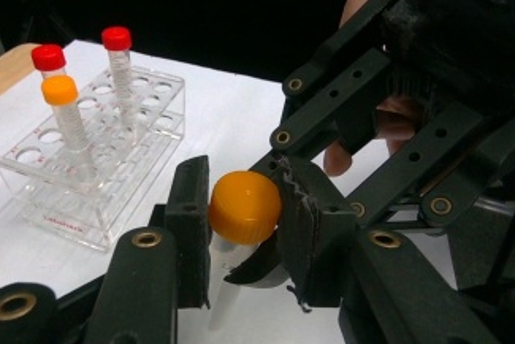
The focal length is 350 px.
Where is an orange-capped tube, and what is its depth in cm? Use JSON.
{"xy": [246, 206], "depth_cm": 8.8}
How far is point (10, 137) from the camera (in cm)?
36.1
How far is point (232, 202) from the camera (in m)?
0.09
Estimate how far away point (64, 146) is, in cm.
25.6
